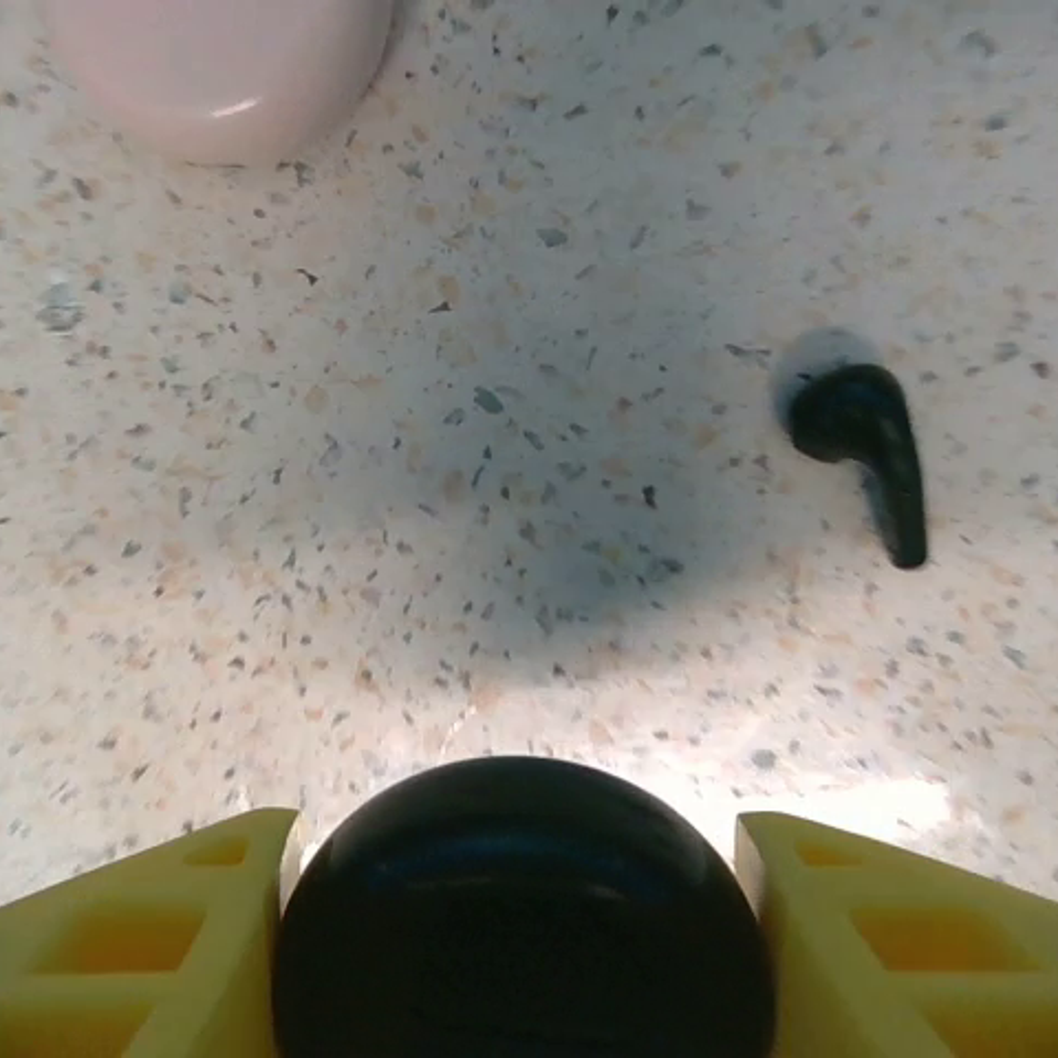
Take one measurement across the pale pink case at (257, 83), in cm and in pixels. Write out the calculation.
Actual size: about 4.0 cm
Opposite edges: (78, 83), (371, 83)
Apparent size = 371 - 78 = 293 px
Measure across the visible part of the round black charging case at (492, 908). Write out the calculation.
Actual size: about 4.1 cm
Opposite edges: (289, 908), (748, 908)
Apparent size = 748 - 289 = 459 px
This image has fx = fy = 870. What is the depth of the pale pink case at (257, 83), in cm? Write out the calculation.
Distance from the camera = focal length * actual size / apparent size = 870 * 4.0 / 293 = 11.9 cm
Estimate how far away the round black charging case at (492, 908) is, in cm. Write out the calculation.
Distance from the camera = focal length * actual size / apparent size = 870 * 4.1 / 459 = 7.8 cm
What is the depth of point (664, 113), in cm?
12.4
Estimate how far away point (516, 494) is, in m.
0.139
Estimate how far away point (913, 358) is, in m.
0.127
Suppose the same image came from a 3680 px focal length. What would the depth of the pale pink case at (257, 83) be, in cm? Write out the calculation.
Distance from the camera = focal length * actual size / apparent size = 3680 * 4.0 / 293 = 50.2 cm
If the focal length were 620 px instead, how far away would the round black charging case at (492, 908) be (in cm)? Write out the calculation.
Distance from the camera = focal length * actual size / apparent size = 620 * 4.1 / 459 = 5.5 cm
